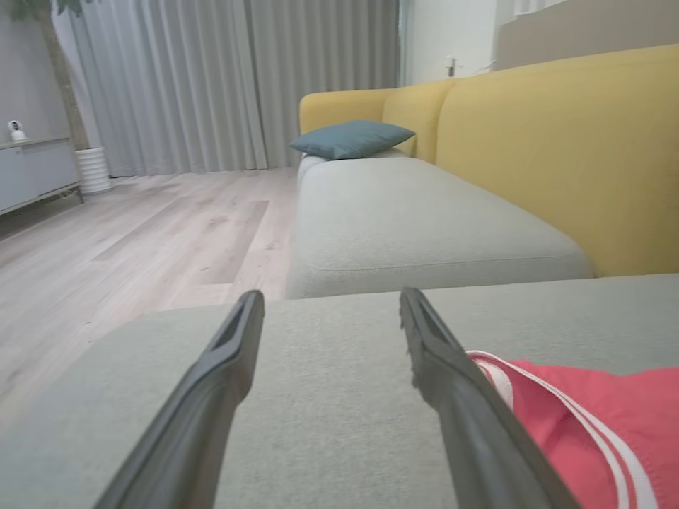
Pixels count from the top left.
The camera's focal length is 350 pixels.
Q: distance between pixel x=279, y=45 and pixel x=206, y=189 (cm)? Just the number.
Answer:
158.6
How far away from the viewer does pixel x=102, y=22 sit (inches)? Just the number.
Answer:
122.2
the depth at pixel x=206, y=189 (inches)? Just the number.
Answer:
114.0
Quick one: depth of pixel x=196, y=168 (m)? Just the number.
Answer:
3.655
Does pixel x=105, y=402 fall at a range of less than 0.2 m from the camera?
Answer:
no
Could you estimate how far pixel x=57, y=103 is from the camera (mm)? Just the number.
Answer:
2704
